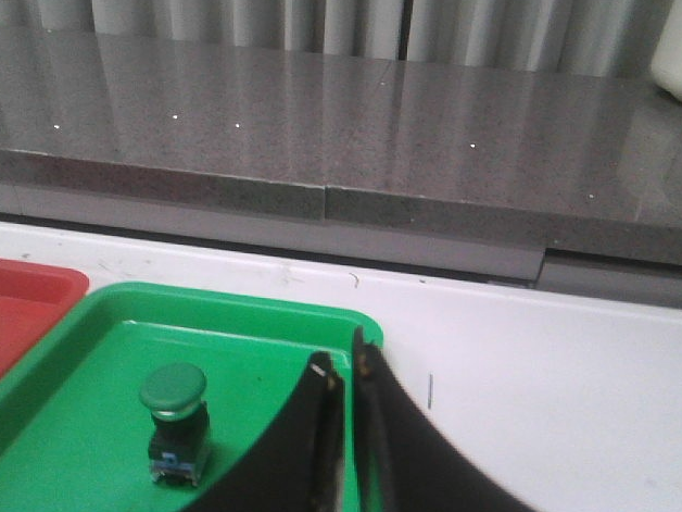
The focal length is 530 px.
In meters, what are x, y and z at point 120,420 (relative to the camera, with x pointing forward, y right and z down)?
(0.388, -0.158, 0.117)

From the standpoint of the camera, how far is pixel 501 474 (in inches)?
14.65

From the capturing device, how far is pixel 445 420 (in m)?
0.409

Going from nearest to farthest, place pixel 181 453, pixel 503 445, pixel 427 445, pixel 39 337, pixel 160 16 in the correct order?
pixel 427 445 → pixel 181 453 → pixel 503 445 → pixel 39 337 → pixel 160 16

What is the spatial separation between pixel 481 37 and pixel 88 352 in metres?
0.910

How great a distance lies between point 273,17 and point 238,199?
708 millimetres

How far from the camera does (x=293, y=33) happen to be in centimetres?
109.8

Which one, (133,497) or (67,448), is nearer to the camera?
(133,497)

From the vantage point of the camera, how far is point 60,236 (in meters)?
0.608

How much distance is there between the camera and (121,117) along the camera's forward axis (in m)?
0.669

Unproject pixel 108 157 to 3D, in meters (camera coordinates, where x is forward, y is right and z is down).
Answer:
(0.566, -0.247, -0.105)

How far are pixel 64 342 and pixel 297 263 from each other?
24.1 centimetres

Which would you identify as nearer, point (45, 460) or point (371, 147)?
point (45, 460)

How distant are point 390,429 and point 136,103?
0.739 metres

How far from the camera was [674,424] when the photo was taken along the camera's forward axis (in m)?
0.415

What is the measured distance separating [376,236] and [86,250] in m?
0.316

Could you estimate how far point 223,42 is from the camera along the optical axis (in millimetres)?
1101

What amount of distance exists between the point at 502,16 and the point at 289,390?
2.945 ft

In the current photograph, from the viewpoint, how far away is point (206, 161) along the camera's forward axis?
0.570 meters

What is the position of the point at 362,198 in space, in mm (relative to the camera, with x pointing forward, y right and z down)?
(532, 21, -57)

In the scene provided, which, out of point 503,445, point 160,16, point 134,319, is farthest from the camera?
point 160,16

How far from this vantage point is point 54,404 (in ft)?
1.292

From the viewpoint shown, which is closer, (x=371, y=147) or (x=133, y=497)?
(x=133, y=497)
